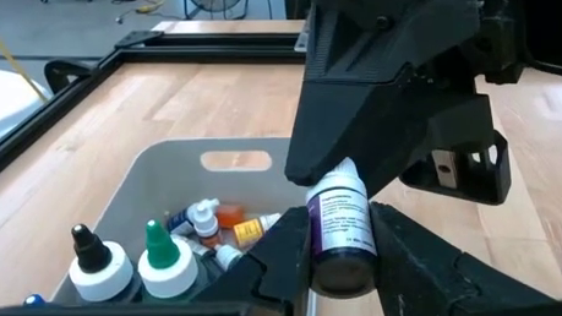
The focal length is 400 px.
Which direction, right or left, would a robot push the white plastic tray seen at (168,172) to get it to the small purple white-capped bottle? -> right
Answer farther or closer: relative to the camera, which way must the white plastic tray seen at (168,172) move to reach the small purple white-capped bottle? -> closer
